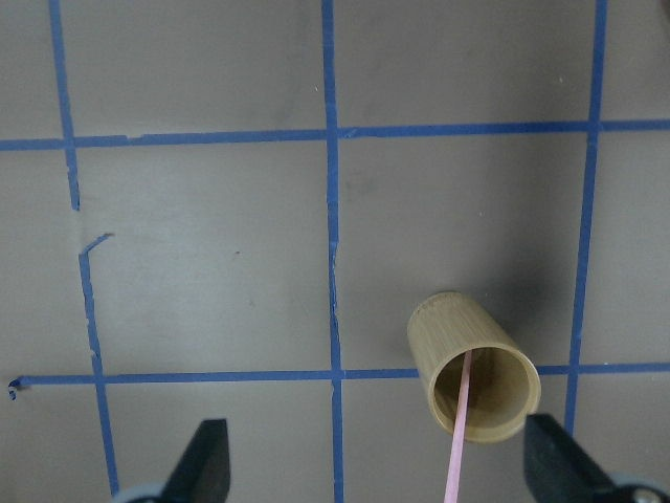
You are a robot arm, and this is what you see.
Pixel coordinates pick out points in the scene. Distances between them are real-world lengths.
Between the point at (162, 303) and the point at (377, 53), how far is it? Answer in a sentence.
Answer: The actual distance between the point at (377, 53) and the point at (162, 303) is close to 0.312 meters.
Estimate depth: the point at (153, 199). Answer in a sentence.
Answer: The point at (153, 199) appears at a camera distance of 0.461 meters.
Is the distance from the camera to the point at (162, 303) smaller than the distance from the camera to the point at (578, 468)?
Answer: No.
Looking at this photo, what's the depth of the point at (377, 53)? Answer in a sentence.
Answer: The z-distance from the camera to the point at (377, 53) is 0.430 meters.
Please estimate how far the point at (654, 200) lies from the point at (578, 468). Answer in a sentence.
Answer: Measured point to point, the point at (654, 200) and the point at (578, 468) are 0.425 meters apart.
